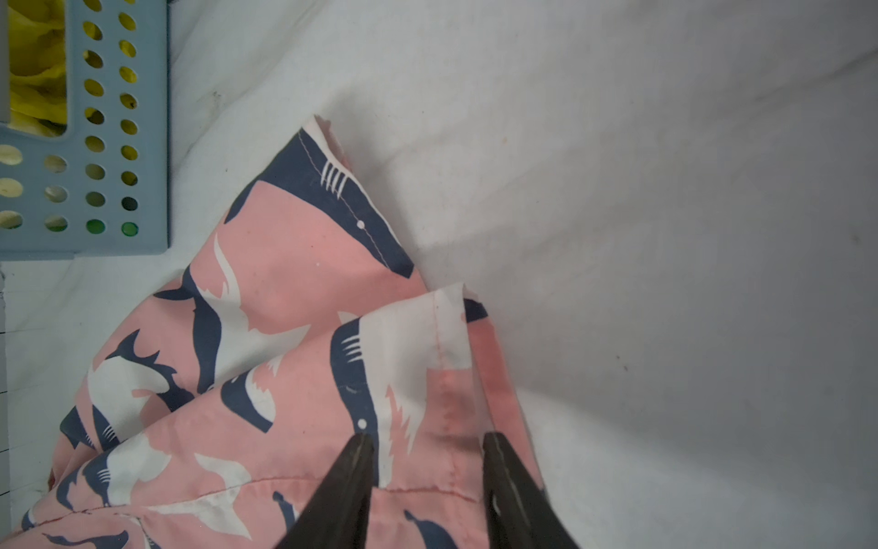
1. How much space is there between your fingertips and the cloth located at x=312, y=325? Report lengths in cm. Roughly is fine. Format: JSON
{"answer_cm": 8}
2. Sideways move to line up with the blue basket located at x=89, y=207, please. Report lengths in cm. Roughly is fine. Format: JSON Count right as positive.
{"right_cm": -19}
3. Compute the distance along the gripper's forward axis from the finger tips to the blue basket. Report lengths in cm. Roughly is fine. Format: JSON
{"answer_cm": 10}
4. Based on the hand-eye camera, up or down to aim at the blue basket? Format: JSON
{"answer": "up"}
